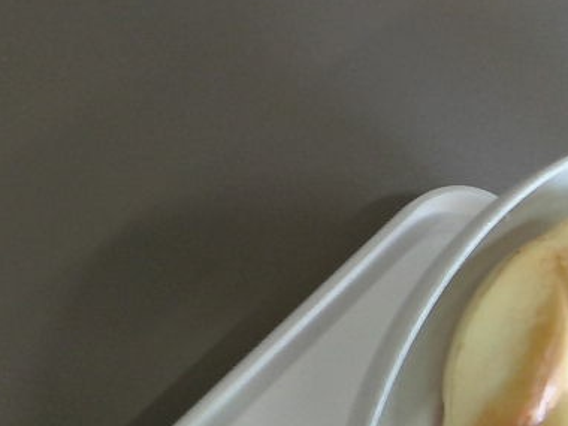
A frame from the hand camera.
please estimate depth for the spot at (71, 220)
(A) 424 mm
(B) 295 mm
(C) 205 mm
(D) 143 mm
-> (C) 205 mm
What distance separates the spot at (232, 24) from the camera?
(A) 883 mm
(B) 566 mm
(C) 232 mm
(D) 362 mm
-> (C) 232 mm
How far back from the spot at (507, 271) is the spot at (79, 322) along the optical axis?
(A) 29 mm
(B) 109 mm
(C) 45 mm
(D) 70 mm
-> (A) 29 mm
